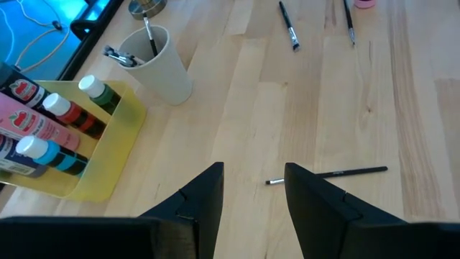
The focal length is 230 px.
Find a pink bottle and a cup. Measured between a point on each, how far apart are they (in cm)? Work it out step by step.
Pink bottle: pixel (23, 122), depth ≈ 33.1 cm
Cup: pixel (160, 75), depth ≈ 32.7 cm
Gap across the image ≈ 21.1 cm
Depth gap = 33.1 - 32.7 = 0.4 cm
Total distance = √(gap across the image² + depth gap²) = √(21.1² + 0.4²) = 21.1 cm
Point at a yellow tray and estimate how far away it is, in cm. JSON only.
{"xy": [90, 187], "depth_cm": 30.7}
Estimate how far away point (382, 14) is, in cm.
37.6
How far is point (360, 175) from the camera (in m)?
0.271
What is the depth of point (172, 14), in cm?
53.7
